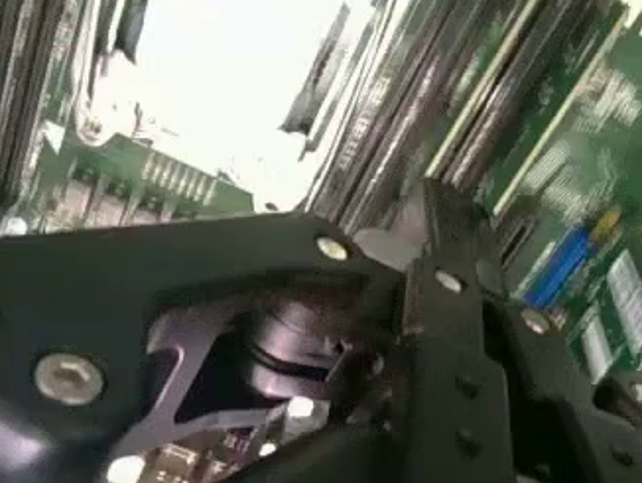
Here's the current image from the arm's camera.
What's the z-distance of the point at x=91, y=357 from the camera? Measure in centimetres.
Depth: 7.5 cm.
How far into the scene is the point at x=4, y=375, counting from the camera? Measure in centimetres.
About 6.9 cm.
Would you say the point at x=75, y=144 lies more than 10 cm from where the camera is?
Yes.
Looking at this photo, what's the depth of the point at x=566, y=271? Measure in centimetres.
Estimated at 22.6 cm.
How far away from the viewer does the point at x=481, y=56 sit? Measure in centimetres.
It's roughly 20.5 cm from the lens.
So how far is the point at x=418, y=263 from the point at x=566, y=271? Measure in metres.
Best guess: 0.114 m.
